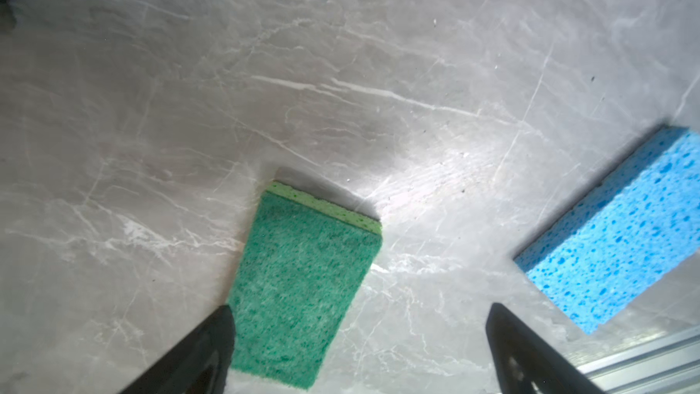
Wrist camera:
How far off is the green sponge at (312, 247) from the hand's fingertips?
0.058 m
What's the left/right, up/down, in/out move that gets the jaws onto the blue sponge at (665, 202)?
right by 0.183 m, up by 0.002 m and forward by 0.069 m
